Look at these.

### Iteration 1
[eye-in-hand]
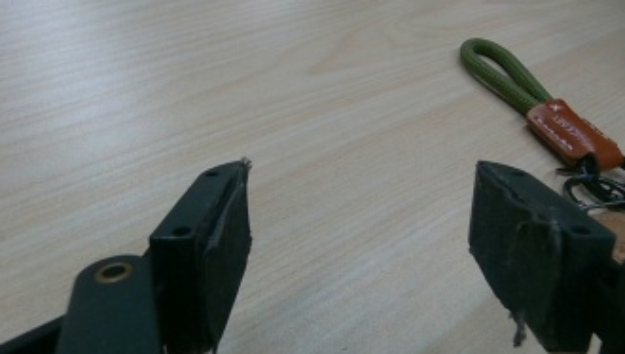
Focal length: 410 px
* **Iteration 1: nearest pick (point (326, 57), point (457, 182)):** point (457, 182)
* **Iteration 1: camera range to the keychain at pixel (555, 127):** 17.7cm

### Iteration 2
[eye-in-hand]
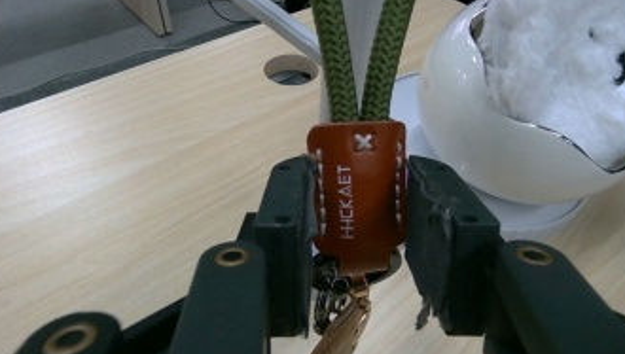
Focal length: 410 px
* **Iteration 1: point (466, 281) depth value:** 13.6cm
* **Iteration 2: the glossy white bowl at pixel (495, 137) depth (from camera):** 20.3cm
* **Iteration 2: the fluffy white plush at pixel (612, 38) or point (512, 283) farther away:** the fluffy white plush at pixel (612, 38)
